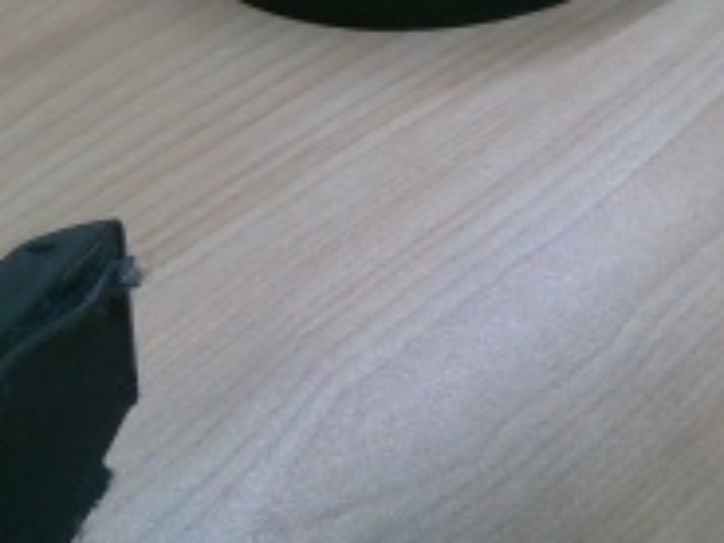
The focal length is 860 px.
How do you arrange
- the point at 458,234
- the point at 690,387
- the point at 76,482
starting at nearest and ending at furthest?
1. the point at 76,482
2. the point at 690,387
3. the point at 458,234

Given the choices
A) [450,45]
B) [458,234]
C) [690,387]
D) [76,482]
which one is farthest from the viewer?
[450,45]

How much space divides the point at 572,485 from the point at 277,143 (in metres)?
0.09

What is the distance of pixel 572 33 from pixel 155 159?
0.10 meters

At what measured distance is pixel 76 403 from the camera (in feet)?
0.27

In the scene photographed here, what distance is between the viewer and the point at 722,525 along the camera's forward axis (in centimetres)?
12.7

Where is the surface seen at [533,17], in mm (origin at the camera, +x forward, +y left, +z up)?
(198, -40, 60)

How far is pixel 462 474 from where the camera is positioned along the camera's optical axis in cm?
13.5

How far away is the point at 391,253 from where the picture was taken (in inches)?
6.34

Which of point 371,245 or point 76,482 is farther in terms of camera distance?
point 371,245

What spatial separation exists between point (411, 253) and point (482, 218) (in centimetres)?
1.6

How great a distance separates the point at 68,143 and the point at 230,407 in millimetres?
77

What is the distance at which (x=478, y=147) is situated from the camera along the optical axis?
0.17 m

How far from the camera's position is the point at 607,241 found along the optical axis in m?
0.16

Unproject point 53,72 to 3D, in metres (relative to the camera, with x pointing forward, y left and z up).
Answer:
(0.201, 0.073, 0.047)

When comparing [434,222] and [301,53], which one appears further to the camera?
[301,53]

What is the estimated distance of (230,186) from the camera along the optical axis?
0.17m

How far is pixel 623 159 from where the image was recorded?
17.0 centimetres

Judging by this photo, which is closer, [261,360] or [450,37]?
[261,360]

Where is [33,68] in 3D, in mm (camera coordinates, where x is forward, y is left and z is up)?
(202, 79, 49)

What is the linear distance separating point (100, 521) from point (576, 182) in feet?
0.35

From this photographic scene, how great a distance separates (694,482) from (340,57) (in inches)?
4.64

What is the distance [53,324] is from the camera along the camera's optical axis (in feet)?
0.26
